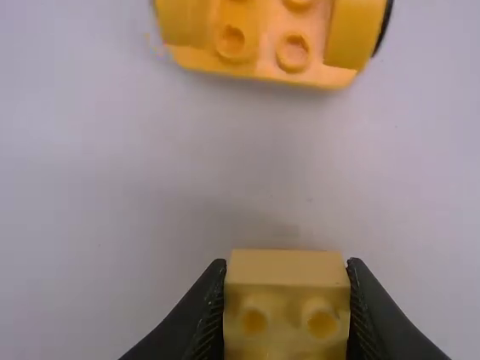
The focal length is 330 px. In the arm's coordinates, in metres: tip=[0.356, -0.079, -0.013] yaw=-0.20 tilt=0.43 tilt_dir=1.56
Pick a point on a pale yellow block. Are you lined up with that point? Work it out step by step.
Pale yellow block: at (286, 292)
Going straight down, the gripper lands at: (281, 279)
Gap right in the picture: about 0.002 m
Gap up in the picture: about 0.000 m
Picture right, in the arm's axes = (cos(yaw), sin(yaw)) = (cos(-0.20), sin(-0.20)) = (0.980, -0.199)
Picture up, in the arm's axes = (-sin(yaw), cos(yaw)) = (0.199, 0.980)
Move = gap right * picture right + gap up * picture up = 0.002 * (0.980, -0.199) + 0.000 * (0.199, 0.980) = (0.002, 0.000) m
Target = tip + move = (0.356, -0.079) + (0.002, 0.000) = (0.358, -0.079) m
Length of the move = sqrt(0.002^2 + 0.000^2) = 0.002 m
Lined up (within 0.02 m)? 0.002 < 0.02, so yes
